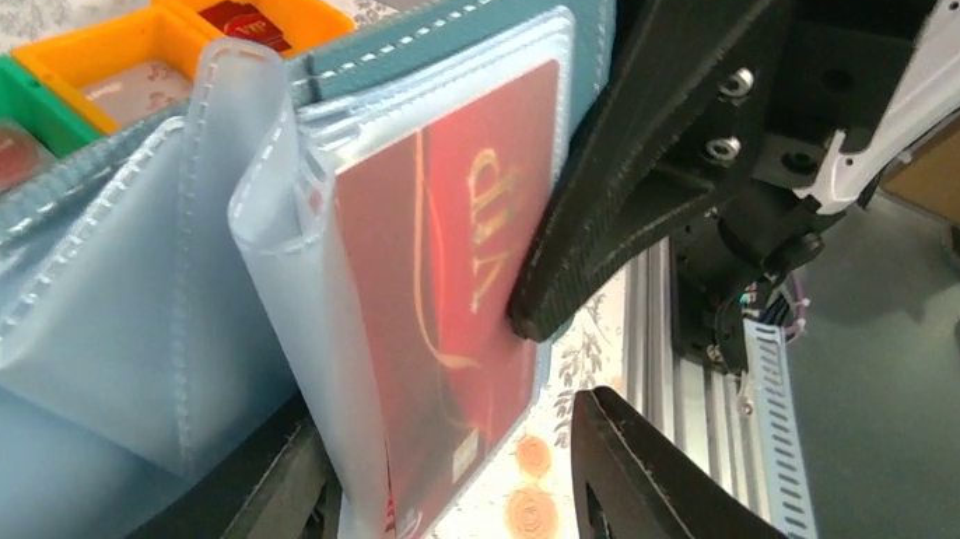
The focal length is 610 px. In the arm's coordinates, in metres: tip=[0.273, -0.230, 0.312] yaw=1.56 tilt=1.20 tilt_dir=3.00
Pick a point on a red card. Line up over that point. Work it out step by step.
Red card: pixel (455, 273)
Where the gripper would land: (435, 453)
Error right in the picture ≈ -0.004 m
Error up in the picture ≈ 0.017 m
Picture right, in the arm's axes = (cos(yaw), sin(yaw)) = (cos(1.56), sin(1.56)) = (0.011, 1.000)
Picture up, in the arm's axes = (-sin(yaw), cos(yaw)) = (-1.000, 0.011)
Move = error right × picture right + error up × picture up = -0.004 × (0.011, 1.000) + 0.017 × (-1.000, 0.011) = (-0.017, -0.004) m
Target = tip + move = (0.273, -0.230) + (-0.017, -0.004) = (0.256, -0.234) m
Length of the move = √((-0.017)² + (-0.004)²) = 0.017 m
Already lined up (within 0.02 m)? 0.017 < 0.02, so yes
